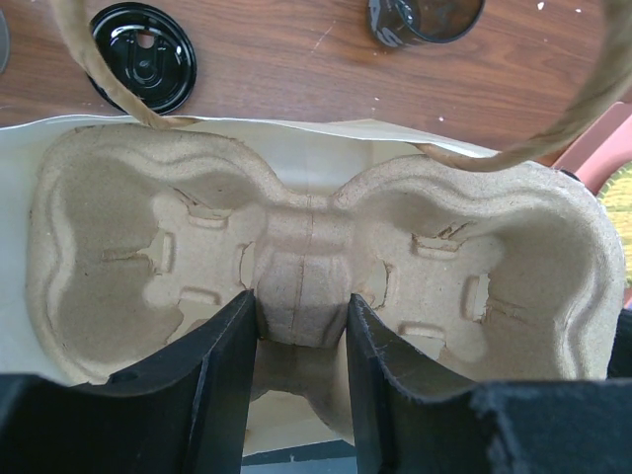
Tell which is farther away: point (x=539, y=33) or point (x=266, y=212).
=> Point (x=539, y=33).
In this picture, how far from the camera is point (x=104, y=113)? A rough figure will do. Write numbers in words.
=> Thirty-four centimetres.
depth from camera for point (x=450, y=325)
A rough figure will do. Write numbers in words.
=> Seventeen centimetres.
